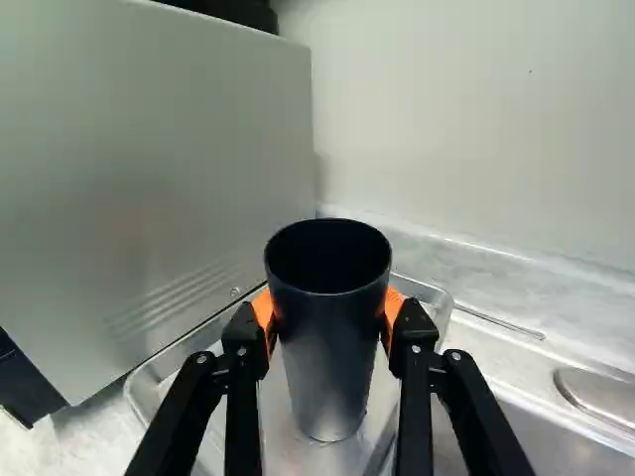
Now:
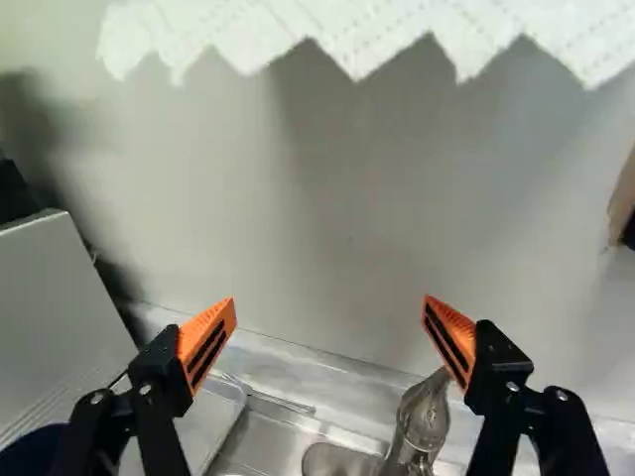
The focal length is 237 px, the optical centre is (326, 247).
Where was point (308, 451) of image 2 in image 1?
[560, 372]
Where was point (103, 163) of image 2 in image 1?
[335, 9]
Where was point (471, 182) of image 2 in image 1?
out of view
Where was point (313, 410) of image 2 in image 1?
[540, 333]
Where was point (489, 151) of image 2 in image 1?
out of view
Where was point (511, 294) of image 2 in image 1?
out of view
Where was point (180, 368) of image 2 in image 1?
on the gripper
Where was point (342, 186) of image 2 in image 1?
out of view
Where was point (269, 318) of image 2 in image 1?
[496, 205]
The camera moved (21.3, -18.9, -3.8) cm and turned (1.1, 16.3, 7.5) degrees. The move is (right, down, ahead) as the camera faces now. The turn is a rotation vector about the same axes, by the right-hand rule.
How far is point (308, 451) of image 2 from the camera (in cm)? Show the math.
Same point in image 1: (560, 372)
Lens distortion: too large to triangulate
Depth ≈ 34.2 cm
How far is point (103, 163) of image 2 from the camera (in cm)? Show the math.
Same point in image 1: (335, 9)
Lens distortion: small
Corrected for the turn = (335, 9) rotated by (-1.1, -16.3, -7.5) degrees = (235, 12)
Disparity in y = 12 - 163 = -151 px
Pixels from centre = 12 - 247 = -235 px
Depth = (focal length · move down - pixels from centre · move ahead) / disparity = (237 · (-18.9) - (-235) · (-3.8)) / (-151) = (-4479.3 - 893) / (-151) = -5372.3 / (-151) = 35.6 cm
